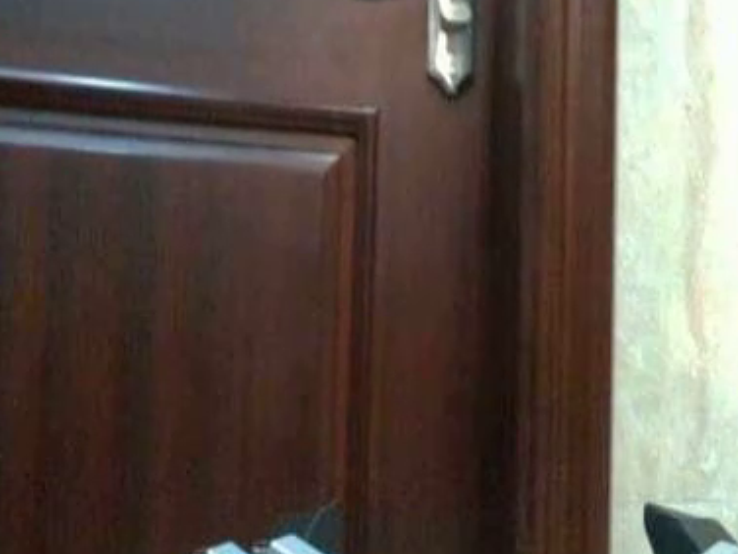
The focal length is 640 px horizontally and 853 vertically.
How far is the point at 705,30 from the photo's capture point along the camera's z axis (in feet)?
1.766

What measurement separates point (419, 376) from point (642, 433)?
20.7cm

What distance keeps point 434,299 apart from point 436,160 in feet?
0.329

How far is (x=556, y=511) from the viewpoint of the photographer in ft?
1.629

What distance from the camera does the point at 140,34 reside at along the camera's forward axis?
1.988 feet

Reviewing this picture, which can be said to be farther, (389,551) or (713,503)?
(389,551)

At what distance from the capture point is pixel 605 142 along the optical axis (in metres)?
0.508

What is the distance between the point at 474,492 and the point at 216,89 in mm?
366

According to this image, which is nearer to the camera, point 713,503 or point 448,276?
point 713,503

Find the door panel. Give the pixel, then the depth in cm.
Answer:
(118, 378), 59.3 cm

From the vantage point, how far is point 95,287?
23.42 inches

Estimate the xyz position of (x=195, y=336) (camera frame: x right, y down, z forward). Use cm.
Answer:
(-15.0, 4.0, 59.8)

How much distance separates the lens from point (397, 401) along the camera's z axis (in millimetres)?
605

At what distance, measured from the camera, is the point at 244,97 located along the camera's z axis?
0.609 meters

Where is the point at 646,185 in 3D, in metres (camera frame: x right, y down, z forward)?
(0.241, -0.061, 0.527)

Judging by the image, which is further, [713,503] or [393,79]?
[393,79]

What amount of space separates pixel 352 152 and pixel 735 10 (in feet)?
1.188

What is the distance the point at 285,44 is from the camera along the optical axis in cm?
61.3
